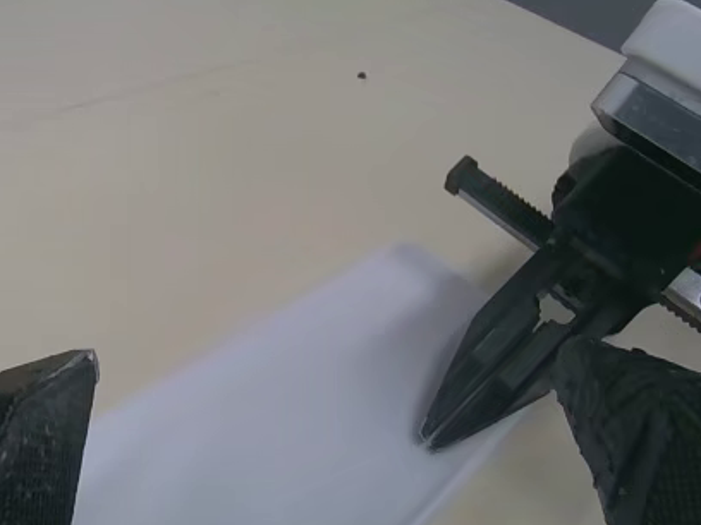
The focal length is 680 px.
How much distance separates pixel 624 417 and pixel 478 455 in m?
0.160

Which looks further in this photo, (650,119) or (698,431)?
(650,119)

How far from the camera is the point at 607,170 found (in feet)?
0.717

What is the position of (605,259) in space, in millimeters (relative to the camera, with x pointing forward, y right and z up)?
(214, 77, 0)

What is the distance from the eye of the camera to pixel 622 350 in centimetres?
9.5

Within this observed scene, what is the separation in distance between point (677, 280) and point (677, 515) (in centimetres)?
15.5

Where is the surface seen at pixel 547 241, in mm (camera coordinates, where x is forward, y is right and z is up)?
(235, 65, 7)

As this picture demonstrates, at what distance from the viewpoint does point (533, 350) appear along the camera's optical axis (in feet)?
0.719

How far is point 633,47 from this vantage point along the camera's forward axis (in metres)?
0.181

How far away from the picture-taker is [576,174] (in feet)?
0.812

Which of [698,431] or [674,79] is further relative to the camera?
[674,79]

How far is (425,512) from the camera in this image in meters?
0.219

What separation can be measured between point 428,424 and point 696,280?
9.4 cm

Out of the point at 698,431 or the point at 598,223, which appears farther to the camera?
the point at 598,223

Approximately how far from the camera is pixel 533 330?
0.226m

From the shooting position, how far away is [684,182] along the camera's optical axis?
0.663ft

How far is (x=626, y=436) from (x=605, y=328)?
14.0 cm

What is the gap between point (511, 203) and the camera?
251mm

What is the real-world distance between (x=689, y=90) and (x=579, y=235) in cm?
5.5

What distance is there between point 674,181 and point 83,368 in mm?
178

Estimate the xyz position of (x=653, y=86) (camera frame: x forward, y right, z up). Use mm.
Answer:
(181, 76, 44)
